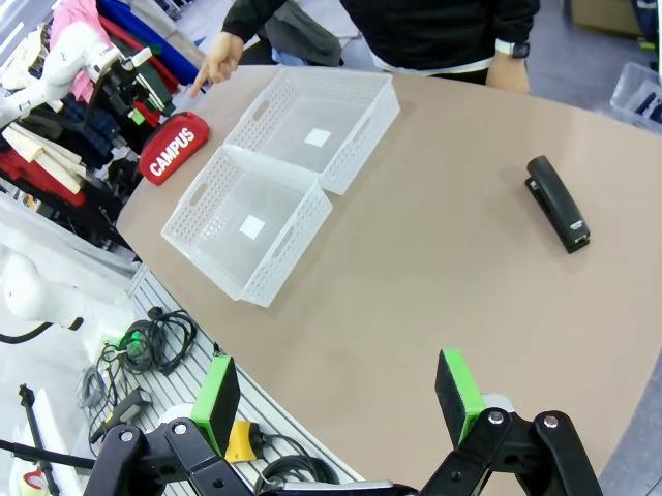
Farther one, the spot at (452, 135) or the spot at (101, 86)? The spot at (101, 86).
Depth of the spot at (85, 466) from the viewer? In m, please. ~0.550 meters.
From the viewpoint of this shot, is the spot at (24, 282) under 0.33 meters away? True or false? False.
How far is the spot at (481, 264) from where the picture was taken? In m, please. ~0.446 meters.
Judging by depth only, is the spot at (579, 360) nearer to the viewer than the spot at (303, 50)? True or false? True.
Determine the distance from the spot at (101, 86) to the spot at (303, 50). In m, please. ~1.514 meters.
